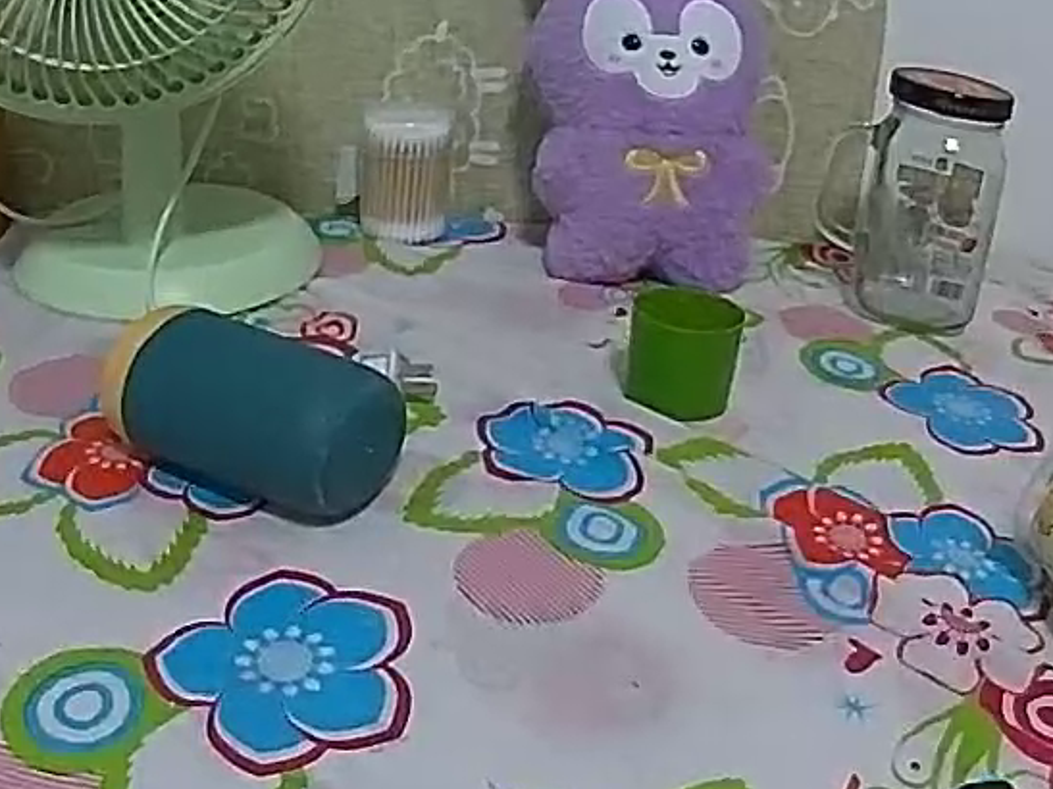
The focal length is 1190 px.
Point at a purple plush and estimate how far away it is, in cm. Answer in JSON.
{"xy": [653, 131], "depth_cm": 63.5}
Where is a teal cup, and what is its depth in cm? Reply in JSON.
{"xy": [264, 414], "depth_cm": 43.8}
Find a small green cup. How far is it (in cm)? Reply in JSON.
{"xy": [682, 353], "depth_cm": 52.0}
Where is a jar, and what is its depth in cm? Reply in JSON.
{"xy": [938, 199], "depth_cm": 60.7}
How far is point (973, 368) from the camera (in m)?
0.603
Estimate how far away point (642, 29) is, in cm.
63.3
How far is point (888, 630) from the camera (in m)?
0.403
